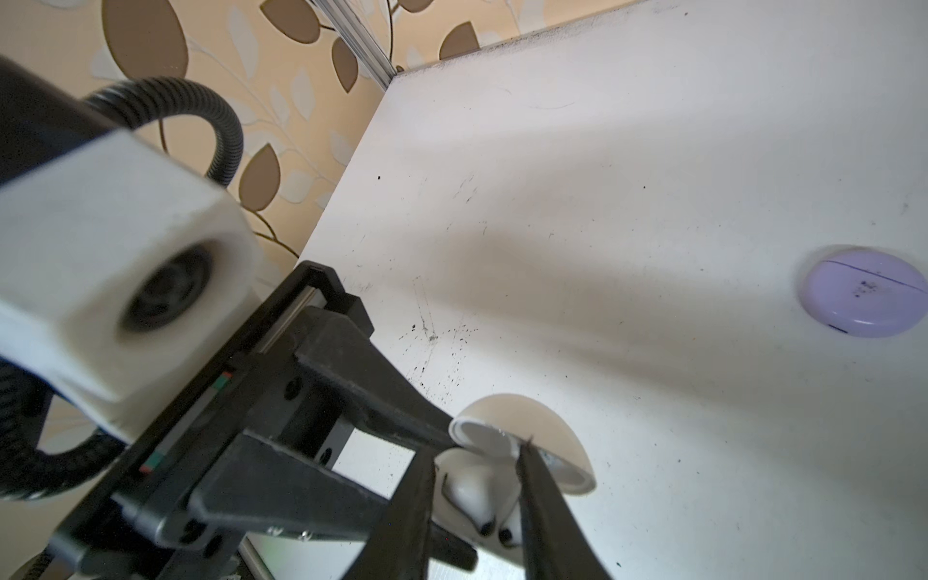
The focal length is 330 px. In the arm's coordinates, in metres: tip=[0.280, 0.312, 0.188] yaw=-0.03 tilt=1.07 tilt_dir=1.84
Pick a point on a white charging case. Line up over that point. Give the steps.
White charging case: pixel (557, 431)
Where the gripper would land: (479, 467)
Offset right in the picture ≈ 0.022 m
Offset up in the picture ≈ 0.009 m
Picture right, in the arm's axes = (cos(yaw), sin(yaw)) = (cos(-0.03), sin(-0.03)) = (1.000, -0.030)
Picture up, in the arm's axes = (-sin(yaw), cos(yaw)) = (0.030, 1.000)
Move = offset right × picture right + offset up × picture up = 0.022 × (1.000, -0.030) + 0.009 × (0.030, 1.000) = (0.022, 0.008) m
Target = tip + move = (0.280, 0.312) + (0.022, 0.008) = (0.302, 0.320) m
Distance to move = √(0.022² + 0.008²) = 0.023 m
Lined up already (within 0.02 m)? 0.023 ≥ 0.02, so no
